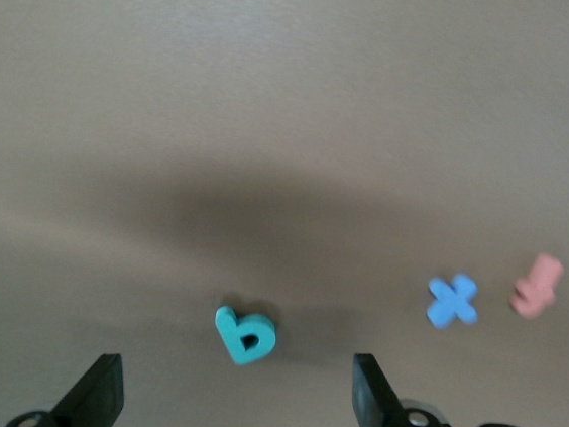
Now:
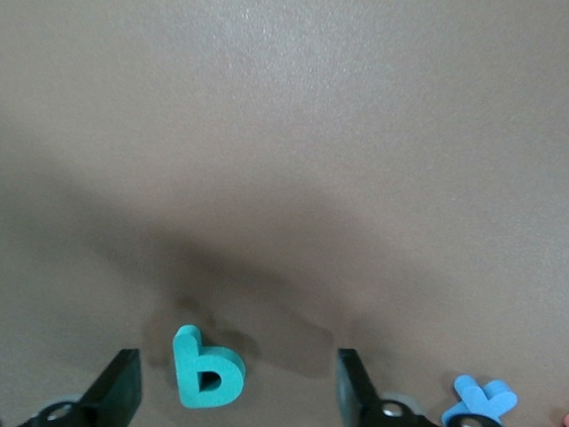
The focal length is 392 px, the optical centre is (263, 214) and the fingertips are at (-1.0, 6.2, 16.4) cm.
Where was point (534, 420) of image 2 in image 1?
[492, 294]
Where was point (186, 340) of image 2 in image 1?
[224, 318]
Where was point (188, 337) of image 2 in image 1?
[225, 316]
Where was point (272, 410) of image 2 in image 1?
[303, 348]
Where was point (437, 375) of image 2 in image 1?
[416, 285]
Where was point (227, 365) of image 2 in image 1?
[260, 327]
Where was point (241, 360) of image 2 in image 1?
[269, 320]
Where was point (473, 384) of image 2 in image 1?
[442, 283]
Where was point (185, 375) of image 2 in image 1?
[230, 342]
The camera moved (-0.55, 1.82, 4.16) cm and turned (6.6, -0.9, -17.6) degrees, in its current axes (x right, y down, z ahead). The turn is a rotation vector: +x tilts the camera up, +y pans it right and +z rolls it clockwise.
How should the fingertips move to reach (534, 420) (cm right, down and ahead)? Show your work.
Same point in image 1: (492, 294)
Lens distortion: small
With the camera's turn undone = (492, 294) rotated by (-6.6, 0.9, 17.6) degrees = (466, 414)
Disparity in x = 466 - 534 = -68 px
Pixels from centre = 466 - 263 = 203 px
Depth = (focal length * move right - pixels from centre * move ahead) / disparity = (392 * (-0.55) - 203 * 4.16) / (-68) = (-215.6 - 844.48) / (-68) = -1060.08 / (-68) = 15.6 cm
Right of the camera: about 10.9 cm
Down from the camera: about 8.3 cm
From the fingertips = (right, down, depth) - fingertips = (10.9, 8.3, 15.6) - (-1.0, 6.2, 16.4) = (11.9, 2.1, -0.8) cm
Between the fingers? no
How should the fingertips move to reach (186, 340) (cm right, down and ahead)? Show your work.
Same point in image 1: (224, 318)
Lens distortion: small
With the camera's turn undone = (224, 318) rotated by (-6.6, 0.9, 17.6) degrees = (191, 350)
Disparity in y = 350 - 340 = 10 px
Pixels from centre = 350 - 214 = 136 px
Depth = (focal length * move down - pixels from centre * move ahead) / disparity = (392 * 1.82 - 136 * 4.16) / 10 = (713.44 - 565.76) / 10 = 147.68 / 10 = 14.8 cm
Right of the camera = (x - centre x) * depth / focal length = (186 - 263) * 14.8 / 392 = -2.9 cm
Down from the camera = (y - centre y) * depth / focal length = (340 - 214) * 14.8 / 392 = 4.8 cm
From the fingertips = (right, down, depth) - fingertips = (-2.9, 4.8, 14.8) - (-1.0, 6.2, 16.4) = (-1.9, -1.4, -1.6) cm
Between the fingers? maybe
